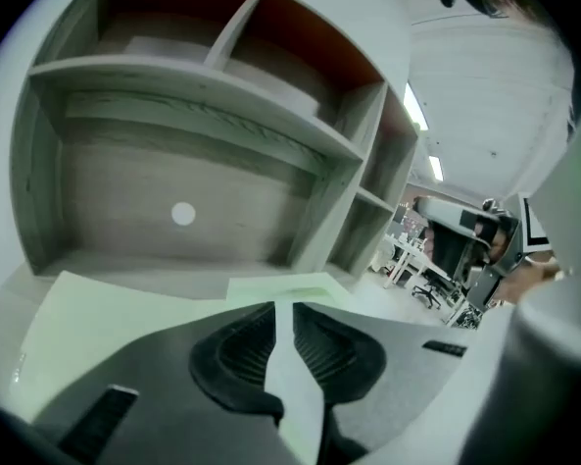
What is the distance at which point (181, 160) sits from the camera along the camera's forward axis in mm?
224

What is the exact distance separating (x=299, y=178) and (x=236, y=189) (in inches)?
6.26

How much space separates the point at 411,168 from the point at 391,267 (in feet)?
9.761

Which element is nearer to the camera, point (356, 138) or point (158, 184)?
point (158, 184)

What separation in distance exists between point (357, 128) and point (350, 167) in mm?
102

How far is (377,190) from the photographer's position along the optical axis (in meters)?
0.491

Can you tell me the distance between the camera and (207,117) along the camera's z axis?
0.669ft

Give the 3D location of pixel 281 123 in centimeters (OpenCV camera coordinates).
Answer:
(-1.4, -19.1, 22.3)

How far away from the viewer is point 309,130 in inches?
8.81

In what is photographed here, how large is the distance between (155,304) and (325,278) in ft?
1.115

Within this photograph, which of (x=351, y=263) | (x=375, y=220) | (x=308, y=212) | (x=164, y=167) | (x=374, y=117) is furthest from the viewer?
(x=351, y=263)

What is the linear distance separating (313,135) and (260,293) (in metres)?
0.298

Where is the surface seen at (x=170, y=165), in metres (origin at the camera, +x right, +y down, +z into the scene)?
(-0.224, -0.128, 0.217)

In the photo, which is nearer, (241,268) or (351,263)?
(241,268)

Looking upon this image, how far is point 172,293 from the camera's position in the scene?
210 millimetres

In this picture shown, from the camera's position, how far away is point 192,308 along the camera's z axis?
0.199m

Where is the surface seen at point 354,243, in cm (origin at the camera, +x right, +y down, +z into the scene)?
(25.1, 4.4, 55.7)

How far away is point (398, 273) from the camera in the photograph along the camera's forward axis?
2173mm

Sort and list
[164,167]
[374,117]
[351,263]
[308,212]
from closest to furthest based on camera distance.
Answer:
[164,167], [374,117], [308,212], [351,263]

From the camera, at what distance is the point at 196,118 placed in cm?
19.6

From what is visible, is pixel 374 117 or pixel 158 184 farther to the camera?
pixel 374 117

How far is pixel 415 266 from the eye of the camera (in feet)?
11.635

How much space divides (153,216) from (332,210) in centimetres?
39.2
